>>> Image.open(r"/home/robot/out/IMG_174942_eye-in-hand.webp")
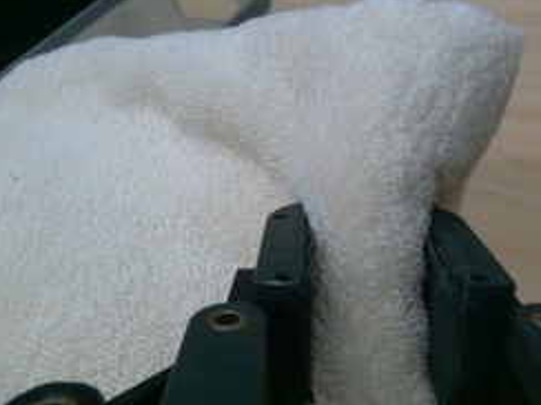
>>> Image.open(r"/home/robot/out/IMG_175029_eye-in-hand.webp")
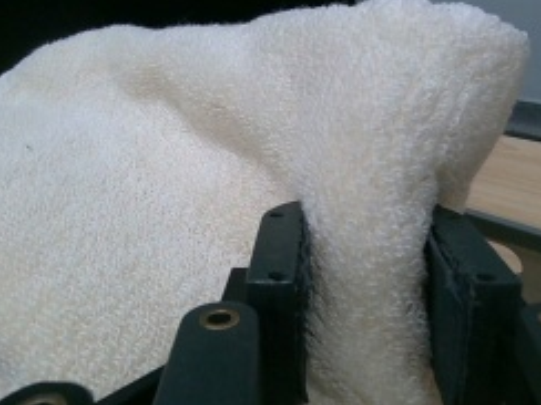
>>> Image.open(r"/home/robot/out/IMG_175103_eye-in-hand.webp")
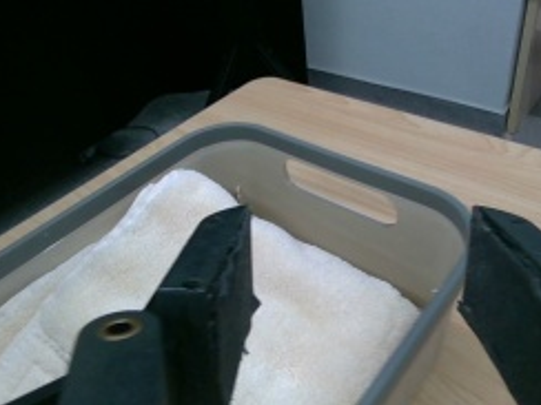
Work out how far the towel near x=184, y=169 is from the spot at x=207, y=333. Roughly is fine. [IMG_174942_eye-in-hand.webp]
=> 72 mm
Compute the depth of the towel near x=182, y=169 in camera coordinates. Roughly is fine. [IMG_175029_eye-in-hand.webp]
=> 133 mm
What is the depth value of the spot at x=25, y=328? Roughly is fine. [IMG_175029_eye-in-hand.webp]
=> 110 mm
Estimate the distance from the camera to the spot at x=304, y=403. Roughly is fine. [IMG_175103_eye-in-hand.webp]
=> 199 mm
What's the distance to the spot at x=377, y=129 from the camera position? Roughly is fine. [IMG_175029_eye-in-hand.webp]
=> 92 mm
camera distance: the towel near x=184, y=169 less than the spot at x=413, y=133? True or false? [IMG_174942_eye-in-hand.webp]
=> false
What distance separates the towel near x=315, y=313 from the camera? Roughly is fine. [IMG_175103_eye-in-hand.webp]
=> 229 mm
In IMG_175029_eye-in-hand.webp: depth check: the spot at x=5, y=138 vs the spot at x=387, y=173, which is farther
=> the spot at x=5, y=138
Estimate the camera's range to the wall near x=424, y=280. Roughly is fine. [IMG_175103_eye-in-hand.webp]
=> 263 mm
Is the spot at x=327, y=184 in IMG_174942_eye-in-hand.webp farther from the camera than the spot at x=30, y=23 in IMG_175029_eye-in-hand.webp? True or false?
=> false
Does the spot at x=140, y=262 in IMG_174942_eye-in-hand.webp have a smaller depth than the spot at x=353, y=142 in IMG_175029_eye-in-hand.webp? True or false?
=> false
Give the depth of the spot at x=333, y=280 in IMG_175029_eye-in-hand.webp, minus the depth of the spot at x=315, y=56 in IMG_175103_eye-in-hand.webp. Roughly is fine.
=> -1553 mm
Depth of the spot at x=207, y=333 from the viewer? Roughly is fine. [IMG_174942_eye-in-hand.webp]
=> 68 mm
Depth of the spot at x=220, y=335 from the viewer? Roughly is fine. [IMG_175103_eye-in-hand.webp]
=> 76 mm
